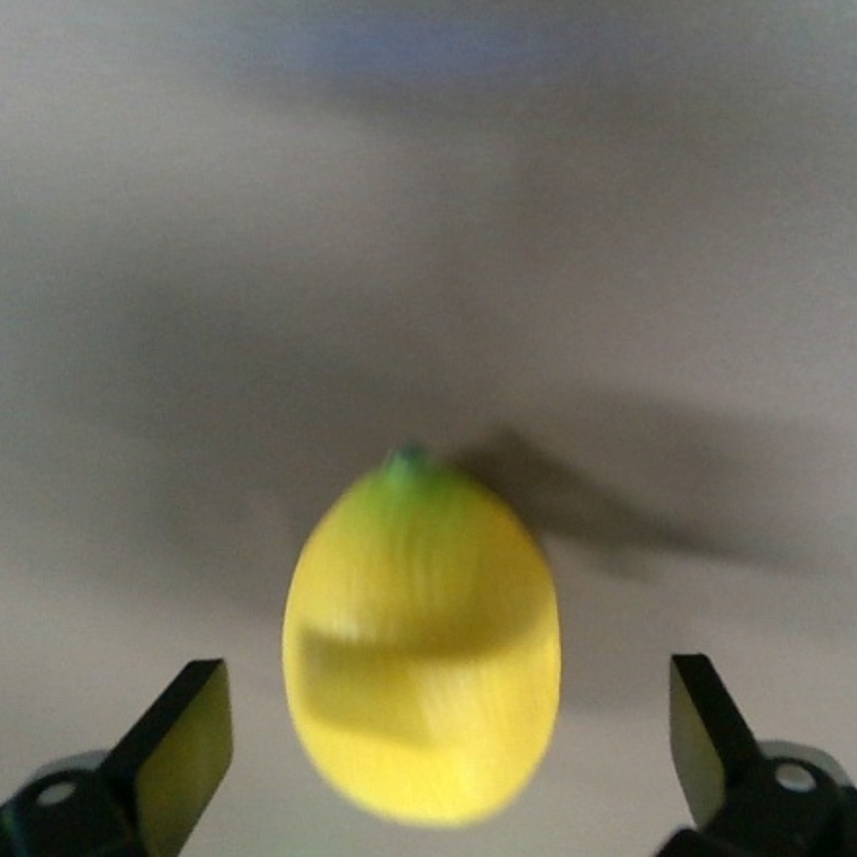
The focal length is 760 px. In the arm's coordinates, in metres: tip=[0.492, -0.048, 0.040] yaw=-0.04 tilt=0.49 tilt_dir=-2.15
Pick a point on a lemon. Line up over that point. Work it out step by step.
Lemon: at (421, 612)
Going straight down, the gripper lands at: (451, 667)
Gap right in the image: about -0.002 m
Gap up in the image: about 0.026 m
Image right, in the arm's axes = (cos(yaw), sin(yaw)) = (cos(-0.04), sin(-0.04)) = (0.999, -0.040)
Image up, in the arm's axes = (-sin(yaw), cos(yaw)) = (0.040, 0.999)
Move = gap right * image right + gap up * image up = -0.002 * (0.999, -0.040) + 0.026 * (0.040, 0.999) = (-0.001, 0.026) m
New position = tip + move = (0.492, -0.048) + (-0.001, 0.026) = (0.491, -0.022) m
Length of the move = sqrt((-0.001)^2 + 0.026^2) = 0.026 m
Already lined up (within 0.02 m)? 0.026 >= 0.02, so no
